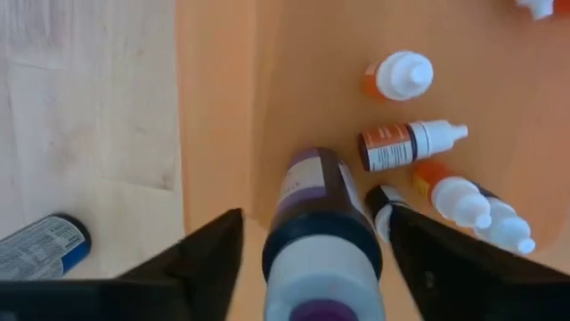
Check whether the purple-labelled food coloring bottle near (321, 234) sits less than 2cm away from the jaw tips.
no
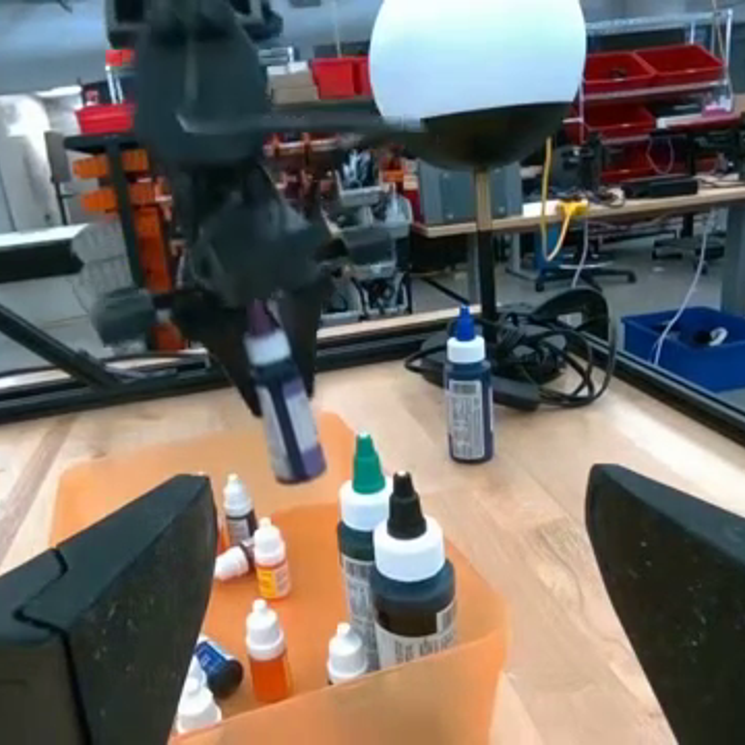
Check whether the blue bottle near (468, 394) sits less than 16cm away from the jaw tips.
no
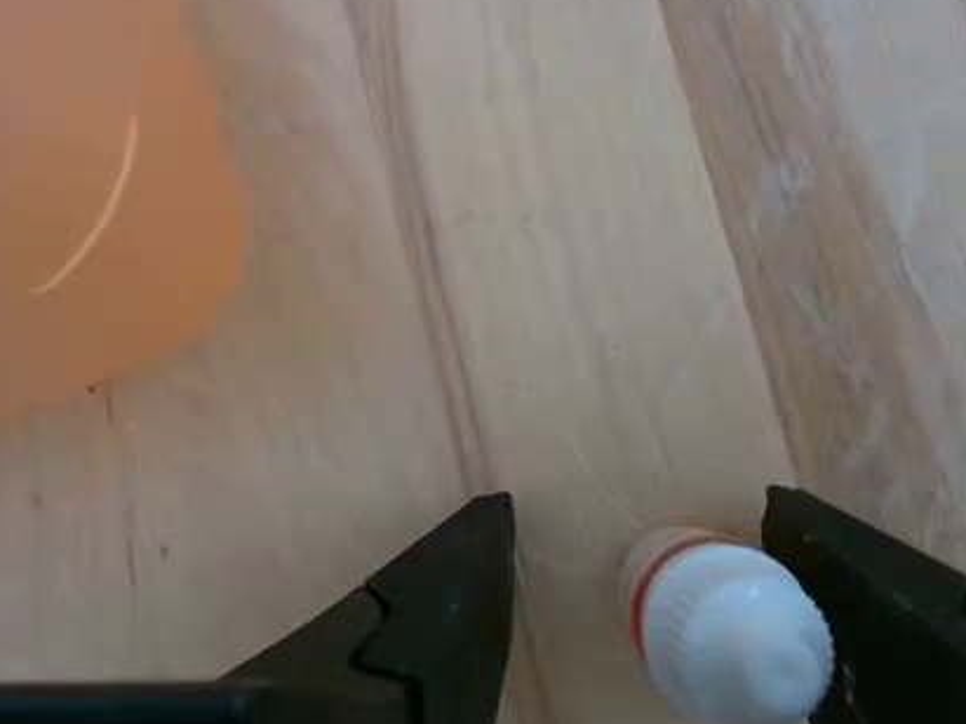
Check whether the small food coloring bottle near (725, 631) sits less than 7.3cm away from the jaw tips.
yes
